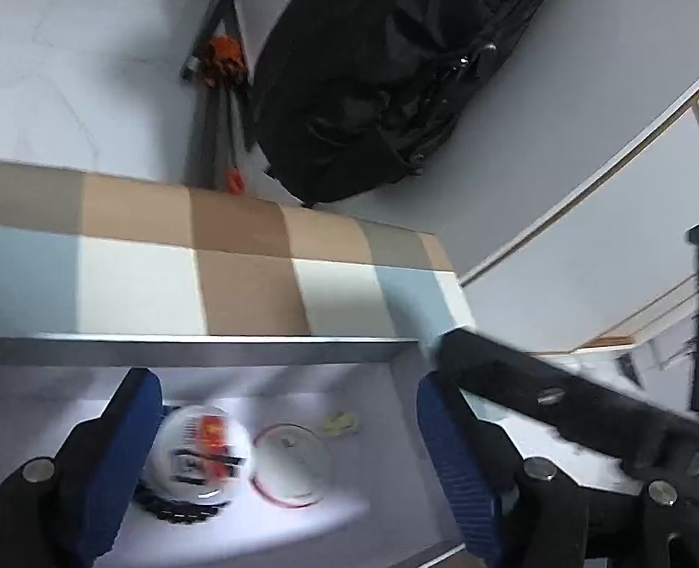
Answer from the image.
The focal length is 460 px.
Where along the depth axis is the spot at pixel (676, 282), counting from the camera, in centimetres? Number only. 89.5
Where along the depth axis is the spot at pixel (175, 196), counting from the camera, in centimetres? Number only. 24.6
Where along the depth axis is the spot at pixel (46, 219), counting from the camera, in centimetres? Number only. 18.9
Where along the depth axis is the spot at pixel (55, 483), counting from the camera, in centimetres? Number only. 6.3
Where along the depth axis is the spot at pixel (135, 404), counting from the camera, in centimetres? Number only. 9.2
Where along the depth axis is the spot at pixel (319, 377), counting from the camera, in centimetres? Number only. 21.2
